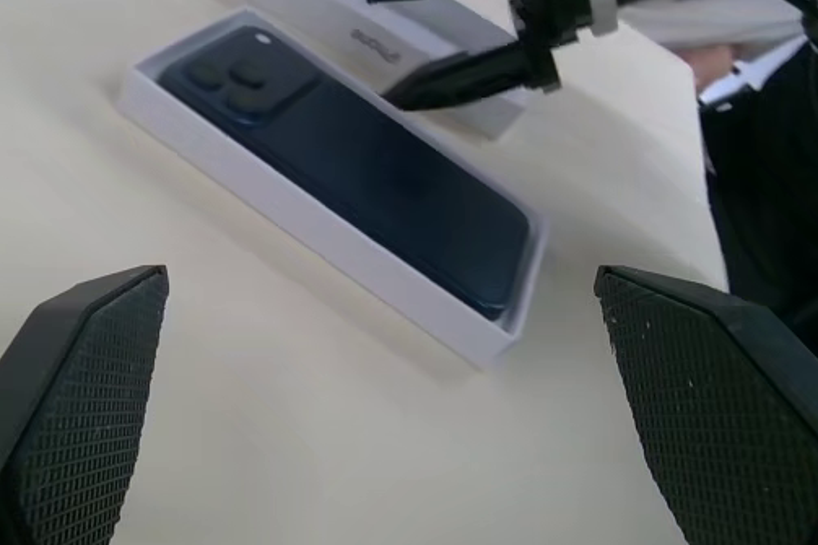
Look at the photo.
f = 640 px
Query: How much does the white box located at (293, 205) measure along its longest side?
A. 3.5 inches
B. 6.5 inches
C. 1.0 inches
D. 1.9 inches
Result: B.
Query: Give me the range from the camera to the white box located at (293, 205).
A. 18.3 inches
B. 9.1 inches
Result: B.
